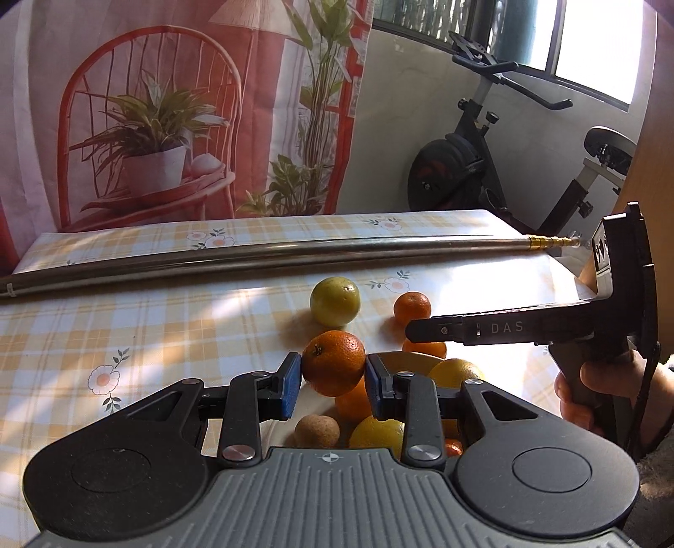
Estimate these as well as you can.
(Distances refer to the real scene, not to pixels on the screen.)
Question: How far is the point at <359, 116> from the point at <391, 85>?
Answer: 9.1 in

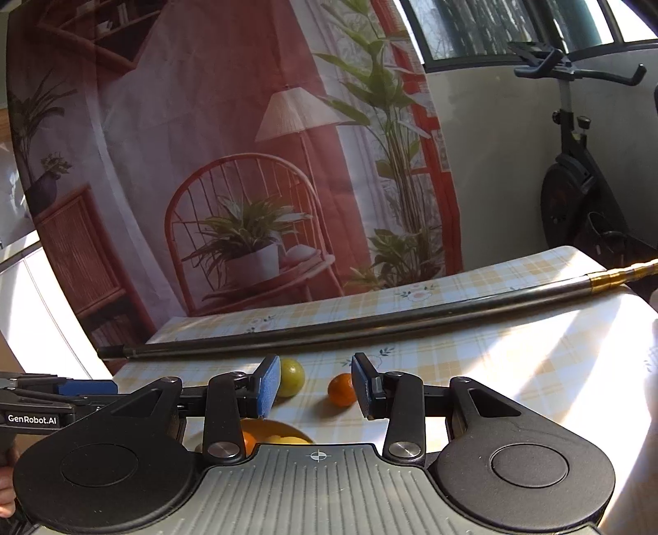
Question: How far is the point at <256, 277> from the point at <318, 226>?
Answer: 8.5 in

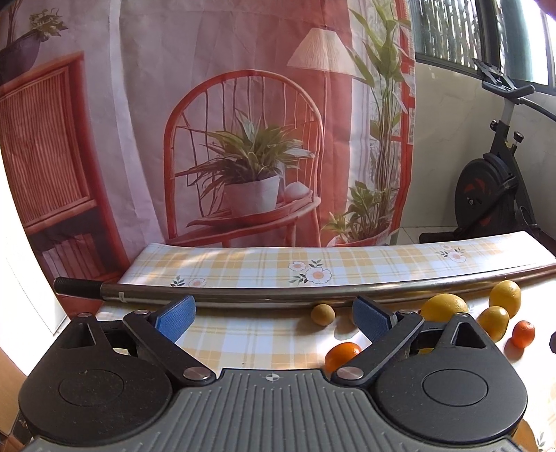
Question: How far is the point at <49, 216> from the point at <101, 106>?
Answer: 9.0 in

